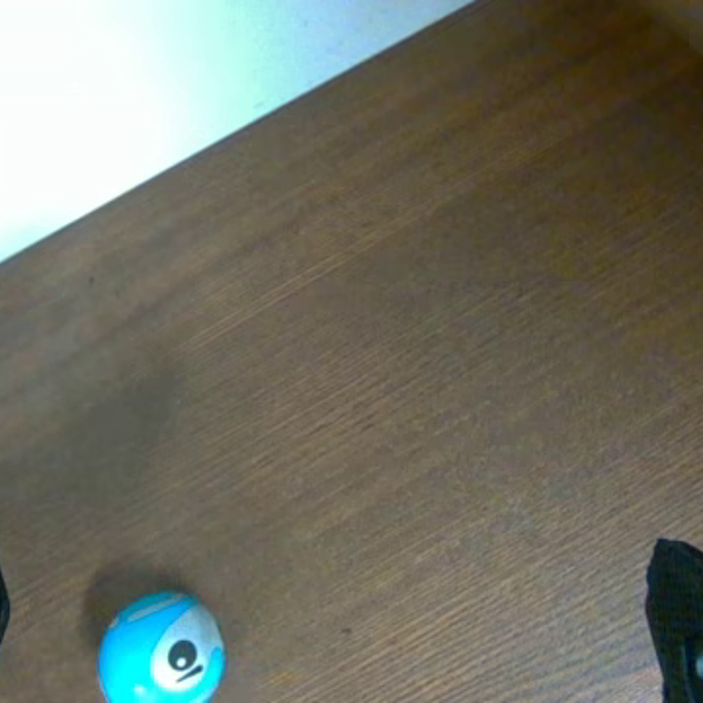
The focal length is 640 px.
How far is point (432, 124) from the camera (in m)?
0.45
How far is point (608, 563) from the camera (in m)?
0.32
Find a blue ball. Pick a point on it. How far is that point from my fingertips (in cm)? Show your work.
Where the fingertips would meet: at (307, 581), depth ≈ 9.5 cm
Blue ball: at (165, 657), depth ≈ 28.1 cm
Forward = object depth − fingertip depth = 28.1 − 9.5 = 18.6 cm
Right of the fingertips ≈ -6.4 cm
Down from the fingertips ≈ 10.2 cm
Total distance = √(forward² + right² + down²) = √(18.6² + (-6.4)² + 10.2²) = 22.2 cm
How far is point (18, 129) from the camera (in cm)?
39.3
